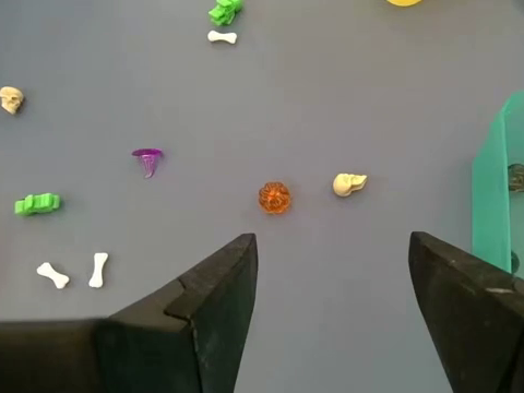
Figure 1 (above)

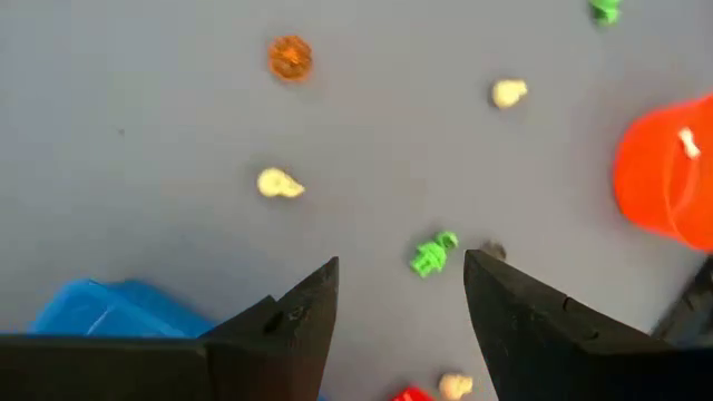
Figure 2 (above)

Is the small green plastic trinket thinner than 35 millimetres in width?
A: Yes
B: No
A: Yes
